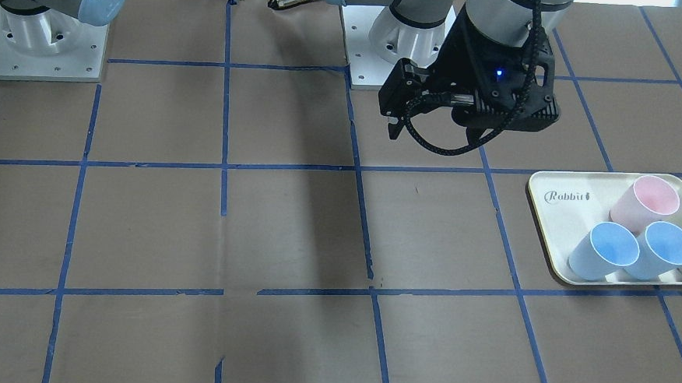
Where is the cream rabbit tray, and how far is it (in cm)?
(567, 205), 95.4 cm
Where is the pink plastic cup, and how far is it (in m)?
(649, 200), 0.922 m
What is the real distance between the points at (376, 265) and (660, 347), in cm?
44.9
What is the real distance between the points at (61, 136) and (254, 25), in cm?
46.4
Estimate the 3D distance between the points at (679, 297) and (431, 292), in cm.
40.8
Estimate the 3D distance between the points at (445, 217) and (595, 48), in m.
0.576
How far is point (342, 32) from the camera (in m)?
1.146
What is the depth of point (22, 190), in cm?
92.6
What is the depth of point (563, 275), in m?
0.891
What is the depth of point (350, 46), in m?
1.122
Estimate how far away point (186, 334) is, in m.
0.817
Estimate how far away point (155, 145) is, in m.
0.987
